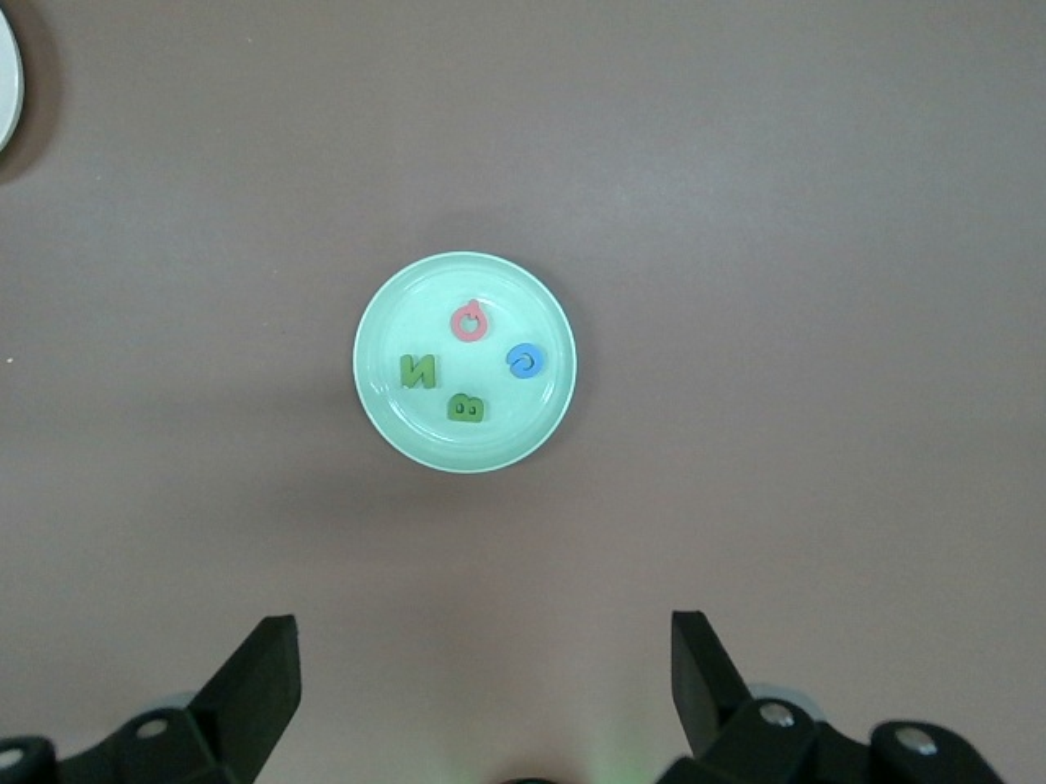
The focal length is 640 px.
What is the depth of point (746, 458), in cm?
59.6
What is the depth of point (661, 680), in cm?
63.9
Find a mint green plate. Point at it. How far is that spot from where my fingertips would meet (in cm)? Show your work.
Where the fingertips would meet: pixel (485, 624), depth ~ 16.4 cm
Mint green plate: pixel (466, 387), depth ~ 58.5 cm
Forward = object depth - fingertip depth = 58.5 - 16.4 = 42.1 cm
Right of the fingertips ~ -4.5 cm
Down from the fingertips ~ -6.6 cm
Total distance = sqrt(forward**2 + right**2 + down**2) = sqrt(42.1**2 + (-4.5)**2 + (-6.6)**2) = 42.9 cm
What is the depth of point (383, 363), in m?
0.578
